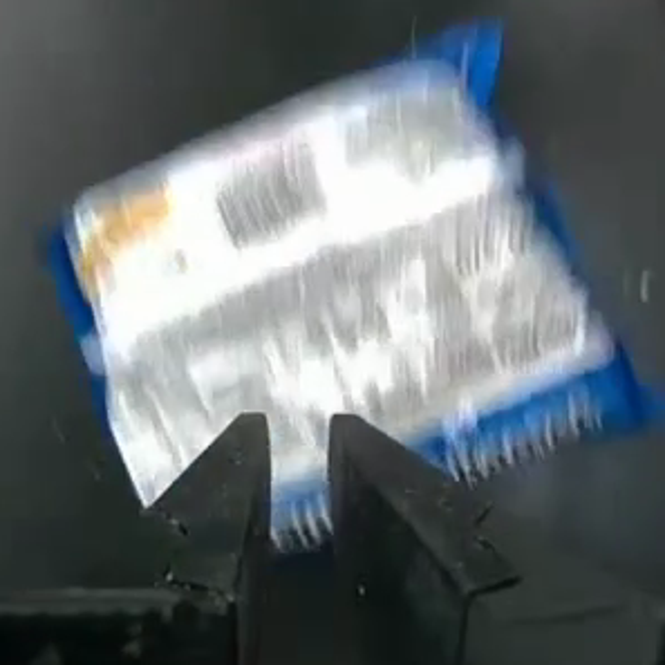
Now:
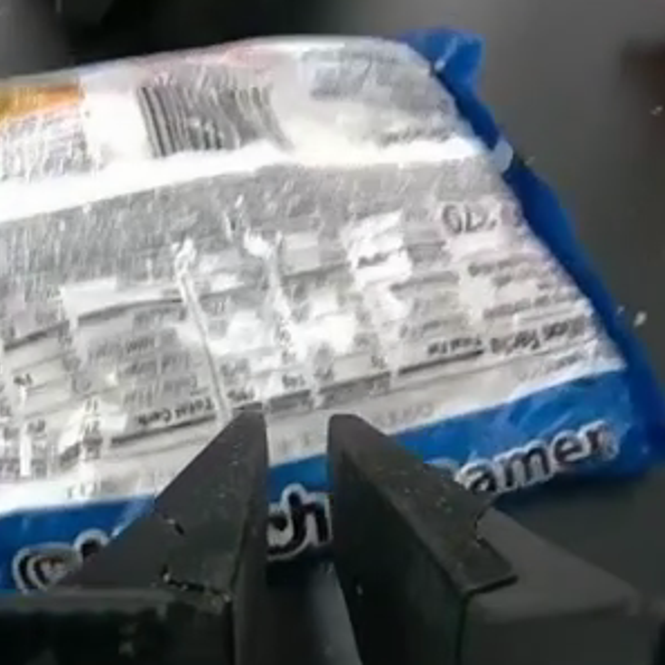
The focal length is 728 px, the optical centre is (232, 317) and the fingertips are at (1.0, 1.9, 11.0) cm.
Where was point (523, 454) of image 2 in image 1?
[527, 442]
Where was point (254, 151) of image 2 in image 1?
[307, 228]
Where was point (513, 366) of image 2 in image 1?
[519, 373]
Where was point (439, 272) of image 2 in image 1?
[456, 305]
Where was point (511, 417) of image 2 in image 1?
[517, 414]
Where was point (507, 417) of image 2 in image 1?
[513, 414]
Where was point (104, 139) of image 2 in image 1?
[195, 242]
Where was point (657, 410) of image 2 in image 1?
[634, 394]
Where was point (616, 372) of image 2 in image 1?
[603, 366]
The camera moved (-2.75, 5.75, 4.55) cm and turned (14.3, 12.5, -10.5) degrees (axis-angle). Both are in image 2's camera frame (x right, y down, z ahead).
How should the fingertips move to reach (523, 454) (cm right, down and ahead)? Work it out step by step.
Match in image 1: (527, 442)
Lens distortion: small
Without the rotation = (527, 442) rotated by (-14.3, -12.5, 10.5) degrees = (327, 668)
Shift in y = 668 - 454 = 214 px
Pixels from centre = 668 - 317 = 351 px
Depth = (focal length * move down - pixels from centre * move ahead) / shift = (728 * 5.75 - 351 * 4.55) / 214 = (4186 - 1597.05) / 214 = 2588.95 / 214 = 12.1 cm
Right of the camera = (x - centre x) * depth / focal length = (523 - 232) * 12.1 / 728 = 4.8 cm
Down from the camera = (y - centre y) * depth / focal length = (454 - 317) * 12.1 / 728 = 2.3 cm
From the fingertips = (right, down, depth) - fingertips = (4.8, 2.3, 12.1) - (1.0, 1.9, 11.0) = (3.8, 0.4, 1.1) cm
If I closed now, would that point be between the fingertips? maybe
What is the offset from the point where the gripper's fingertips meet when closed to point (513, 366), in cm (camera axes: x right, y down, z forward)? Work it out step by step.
Match in image 1: (519, 373)
Lens distortion: small
Without the rotation = (519, 373) rotated by (-14.3, -12.5, 10.5) degrees = (327, 592)
Shift in y = 592 - 366 = 226 px
Pixels from centre = 592 - 317 = 275 px
Depth = (focal length * move down - pixels from centre * move ahead) / shift = (728 * 5.75 - 275 * 4.55) / 226 = (4186 - 1251.25) / 226 = 2934.75 / 226 = 13.0 cm
Right of the camera = (x - centre x) * depth / focal length = (513 - 232) * 13.0 / 728 = 5.0 cm
Down from the camera = (y - centre y) * depth / focal length = (366 - 317) * 13.0 / 728 = 0.9 cm
From the fingertips = (right, down, depth) - fingertips = (5.0, 0.9, 13.0) - (1.0, 1.9, 11.0) = (4.0, -1.0, 2.0) cm
If I closed now, would that point be between the fingertips? no
